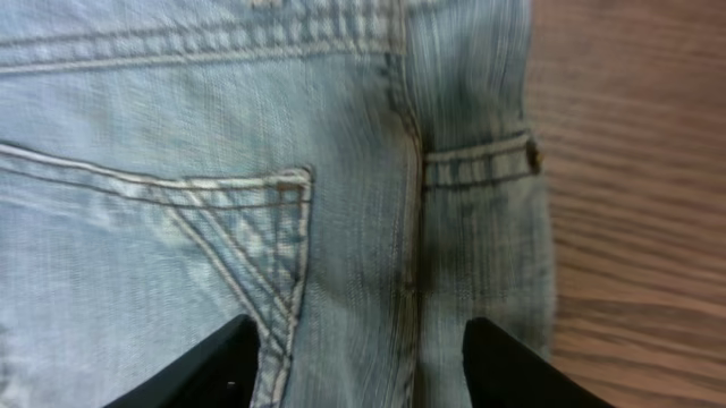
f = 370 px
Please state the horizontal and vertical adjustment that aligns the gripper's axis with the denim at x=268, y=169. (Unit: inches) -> 1.2 inches left / 1.2 inches up.
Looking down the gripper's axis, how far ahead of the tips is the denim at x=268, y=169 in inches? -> 1.7 inches.
